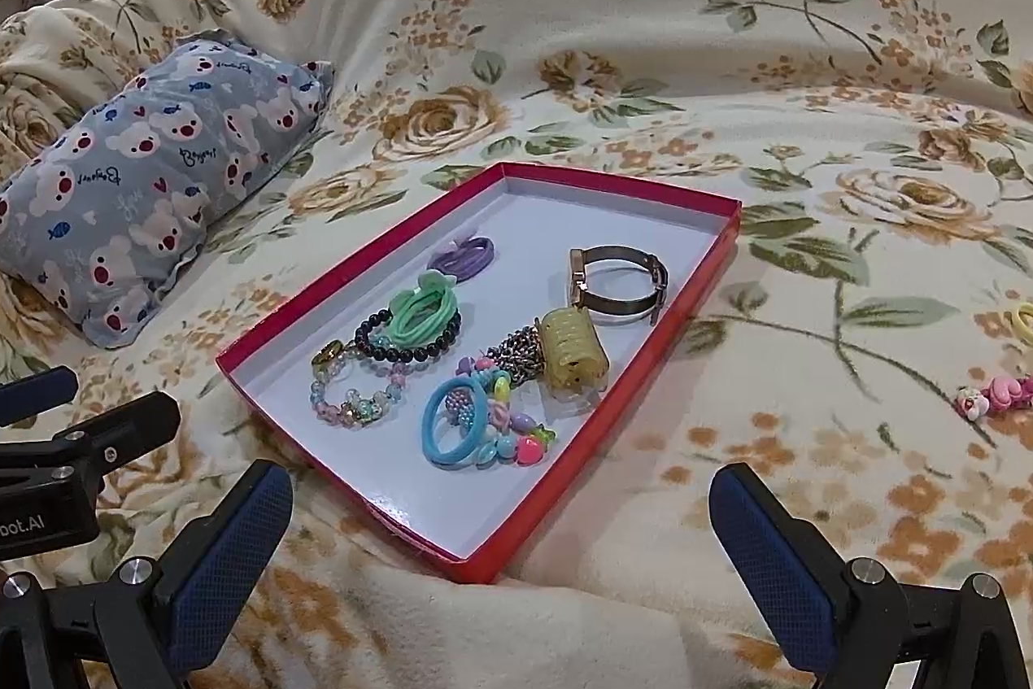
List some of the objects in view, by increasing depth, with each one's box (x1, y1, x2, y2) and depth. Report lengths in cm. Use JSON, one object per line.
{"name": "red and white tray", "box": [217, 163, 741, 582], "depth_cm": 19.3}
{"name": "colorful beaded bracelet", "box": [310, 340, 408, 428], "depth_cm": 25.1}
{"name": "wristwatch", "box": [569, 246, 669, 325], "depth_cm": 28.0}
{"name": "black beaded bracelet", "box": [353, 308, 462, 364], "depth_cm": 28.4}
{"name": "green hair tie", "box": [385, 270, 458, 349], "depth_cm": 30.8}
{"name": "purple hair tie", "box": [428, 237, 495, 282], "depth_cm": 34.8}

